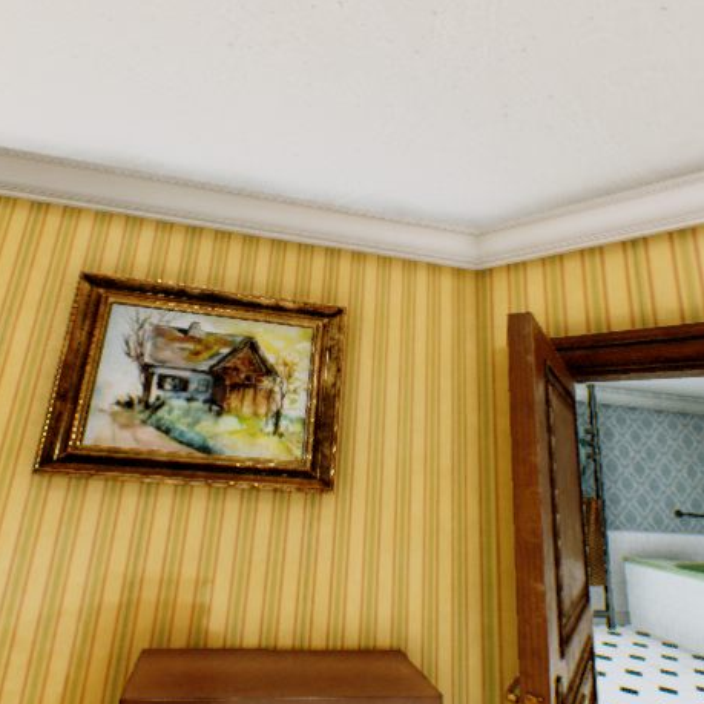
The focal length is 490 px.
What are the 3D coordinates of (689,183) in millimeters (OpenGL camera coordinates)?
(1624, 821, -2368)

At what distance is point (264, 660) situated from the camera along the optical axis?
7.30ft

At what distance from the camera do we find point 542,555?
147 centimetres

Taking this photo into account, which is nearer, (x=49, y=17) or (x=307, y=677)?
(x=49, y=17)

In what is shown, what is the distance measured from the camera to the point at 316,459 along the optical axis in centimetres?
258

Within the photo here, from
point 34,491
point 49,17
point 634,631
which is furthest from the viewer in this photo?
point 634,631

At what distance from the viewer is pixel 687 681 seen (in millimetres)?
5120

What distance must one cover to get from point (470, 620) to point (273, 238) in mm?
2291

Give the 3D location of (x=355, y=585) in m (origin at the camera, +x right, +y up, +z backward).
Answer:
(0.01, -1.15, -2.53)

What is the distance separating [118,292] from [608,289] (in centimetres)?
256

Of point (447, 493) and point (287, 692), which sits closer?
point (287, 692)

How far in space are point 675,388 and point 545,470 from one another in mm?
7151

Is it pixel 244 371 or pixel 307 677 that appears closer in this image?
pixel 307 677

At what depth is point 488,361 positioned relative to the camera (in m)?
2.92

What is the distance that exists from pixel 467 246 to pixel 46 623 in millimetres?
2875

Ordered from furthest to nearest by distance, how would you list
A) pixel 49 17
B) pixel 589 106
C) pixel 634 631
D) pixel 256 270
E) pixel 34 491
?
pixel 634 631 > pixel 256 270 > pixel 34 491 > pixel 589 106 > pixel 49 17

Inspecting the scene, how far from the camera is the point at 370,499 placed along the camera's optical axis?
264 centimetres

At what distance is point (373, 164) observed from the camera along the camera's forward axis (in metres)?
2.44

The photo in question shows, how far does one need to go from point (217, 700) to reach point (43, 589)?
3.17 ft

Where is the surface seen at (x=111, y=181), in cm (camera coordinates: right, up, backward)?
(-131, 93, -256)

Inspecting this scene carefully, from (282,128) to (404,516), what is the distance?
2040 millimetres

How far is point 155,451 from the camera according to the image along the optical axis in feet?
7.83

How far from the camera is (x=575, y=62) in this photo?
1.76 meters
